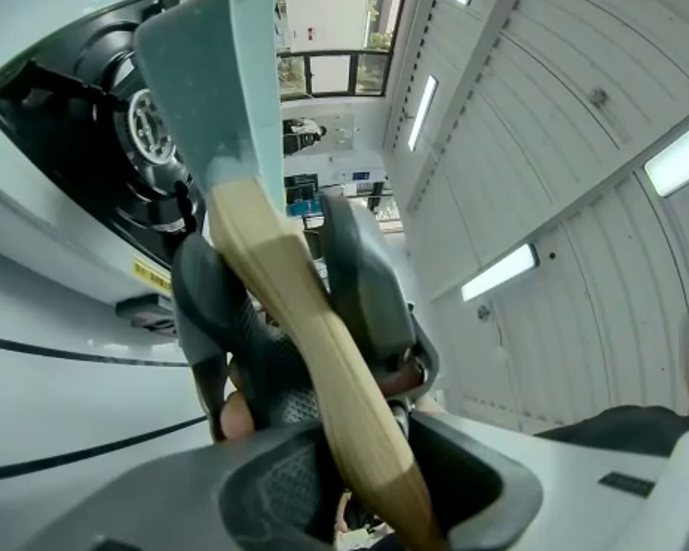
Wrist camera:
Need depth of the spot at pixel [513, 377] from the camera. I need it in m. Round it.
1.9m

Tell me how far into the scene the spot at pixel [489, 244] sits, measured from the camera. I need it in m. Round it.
2.3m

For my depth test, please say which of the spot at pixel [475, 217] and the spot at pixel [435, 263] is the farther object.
the spot at pixel [435, 263]

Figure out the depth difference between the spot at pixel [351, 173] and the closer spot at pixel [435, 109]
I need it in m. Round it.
2.0m

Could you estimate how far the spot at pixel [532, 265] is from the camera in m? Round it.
1.3m

